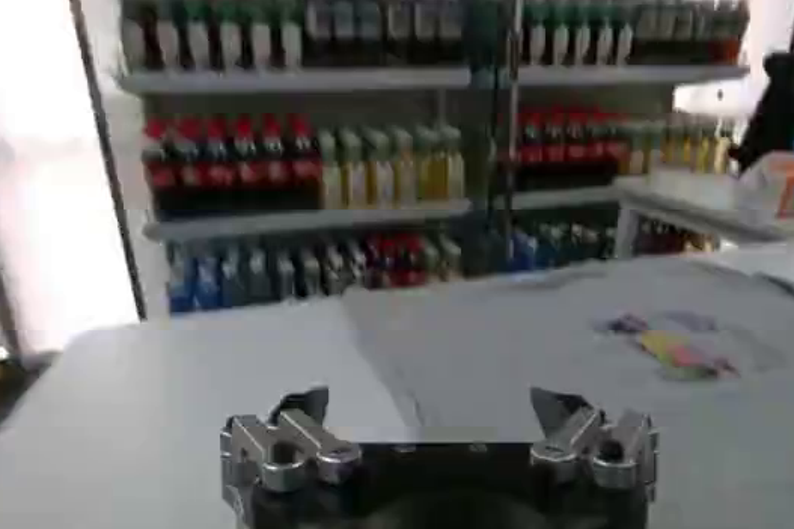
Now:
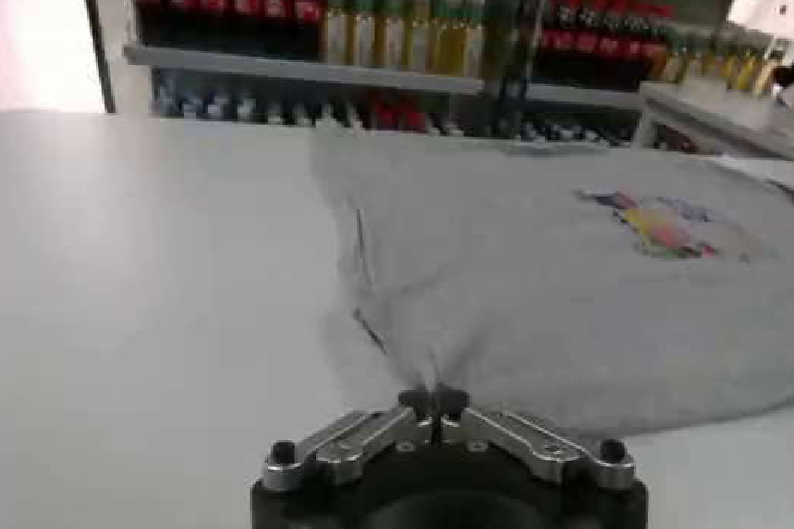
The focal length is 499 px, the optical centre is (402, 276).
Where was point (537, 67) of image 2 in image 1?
[517, 181]
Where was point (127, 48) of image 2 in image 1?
[146, 229]
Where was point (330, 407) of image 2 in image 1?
out of view
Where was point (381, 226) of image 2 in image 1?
[430, 398]
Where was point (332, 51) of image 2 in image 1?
[330, 200]
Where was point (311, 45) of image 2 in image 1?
[311, 198]
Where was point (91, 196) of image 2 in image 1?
[171, 415]
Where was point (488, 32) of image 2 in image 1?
[467, 158]
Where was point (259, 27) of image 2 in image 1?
[264, 191]
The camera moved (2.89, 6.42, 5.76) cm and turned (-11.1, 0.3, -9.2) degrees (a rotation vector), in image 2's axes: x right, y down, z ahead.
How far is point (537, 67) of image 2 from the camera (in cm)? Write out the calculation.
Same point in image 1: (517, 181)
Lens distortion: small
Without the rotation = (517, 181) rotated by (11.1, -0.3, 9.2) degrees = (543, 97)
Parallax in y = 97 − 67 = 30 px
Pixels from centre = 97 − 276 = -179 px
Depth = (focal length × move down − pixels from centre × move ahead) / parallax = (499 × 6.42 − (-179) × 5.76) / 30 = (3203.58 − (-1031.04)) / 30 = 4234.62 / 30 = 141.2 cm
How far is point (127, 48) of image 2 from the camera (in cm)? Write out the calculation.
Same point in image 1: (146, 229)
Lens distortion: small
Without the rotation = (146, 229) rotated by (11.1, -0.3, 9.2) degrees = (150, 85)
Parallax in y = 85 − 48 = 37 px
Pixels from centre = 85 − 276 = -191 px
Depth = (focal length × move down − pixels from centre × move ahead) / parallax = (499 × 6.42 − (-191) × 5.76) / 37 = (3203.58 − (-1100.16)) / 37 = 4303.74 / 37 = 116.3 cm
